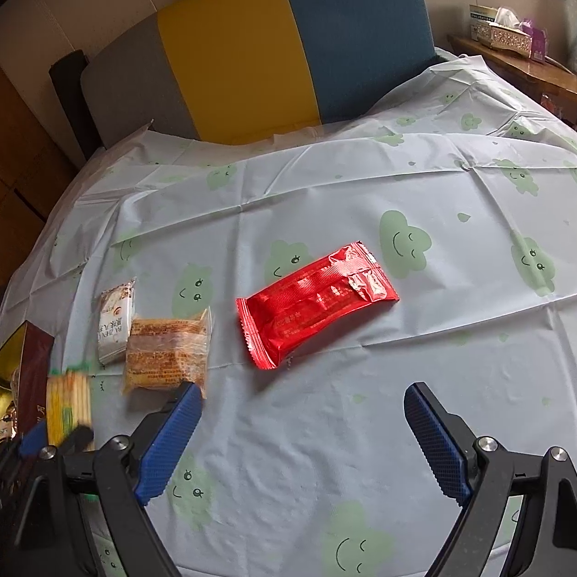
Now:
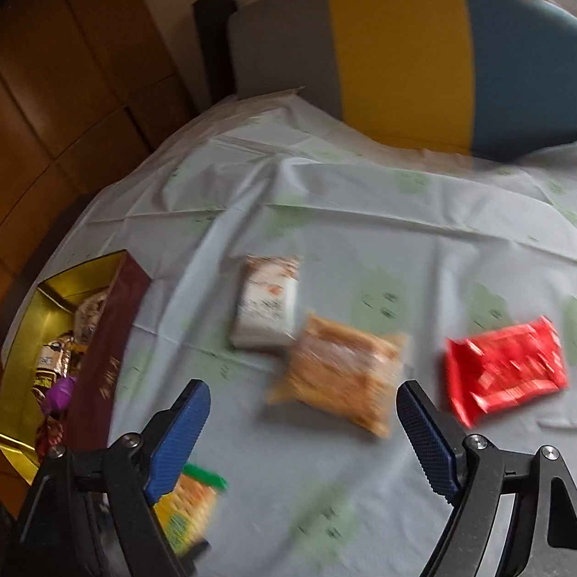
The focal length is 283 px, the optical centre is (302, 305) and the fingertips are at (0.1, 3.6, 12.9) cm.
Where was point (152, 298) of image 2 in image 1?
[55, 351]
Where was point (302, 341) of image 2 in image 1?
[129, 342]
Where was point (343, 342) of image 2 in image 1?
[156, 332]
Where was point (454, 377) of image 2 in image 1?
[251, 331]
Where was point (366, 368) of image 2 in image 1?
[173, 346]
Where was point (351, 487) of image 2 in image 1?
[197, 449]
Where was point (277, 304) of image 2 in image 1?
[119, 321]
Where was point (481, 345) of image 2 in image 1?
[272, 293]
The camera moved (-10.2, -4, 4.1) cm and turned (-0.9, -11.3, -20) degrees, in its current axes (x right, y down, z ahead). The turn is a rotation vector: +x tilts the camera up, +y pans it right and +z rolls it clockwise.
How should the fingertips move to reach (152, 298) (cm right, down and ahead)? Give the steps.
In image 1: (55, 351)
Lens distortion: too large to triangulate
Depth ≈ 27.3 cm
Right of the camera ≈ -16.1 cm
Down from the camera ≈ -0.8 cm
From the fingertips = (right, down, depth) - fingertips = (-16.1, -0.8, 27.3) - (0.1, 3.6, 12.9) = (-16.2, -4.4, 14.4) cm
If I closed now, would that point be between the fingertips? no
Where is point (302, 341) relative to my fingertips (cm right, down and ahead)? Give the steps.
In image 1: (129, 342)
Lens distortion: too large to triangulate
Depth ≈ 18.3 cm
Right of the camera = (x - centre x) × depth / focal length = (302 - 302) × 18.3 / 283 = 0.0 cm
Down from the camera = (y - centre y) × depth / focal length = (341 - 305) × 18.3 / 283 = 2.3 cm
From the fingertips = (right, down, depth) - fingertips = (0.0, 2.3, 18.3) - (0.1, 3.6, 12.9) = (-0.1, -1.3, 5.4) cm
If I closed now, would that point be between the fingertips? no
